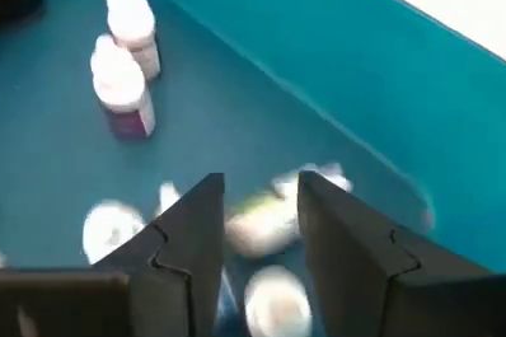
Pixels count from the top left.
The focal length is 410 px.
Estimate the sideways and vertical offset of the small whitish bottle located at 265,221 from the gripper's line of sight. In inches, please. Move 0.1 in to the right and 0.9 in down.
How far ahead along the tool axis is the small whitish bottle located at 265,221 from the TCP (inches)? About 0.9 in.
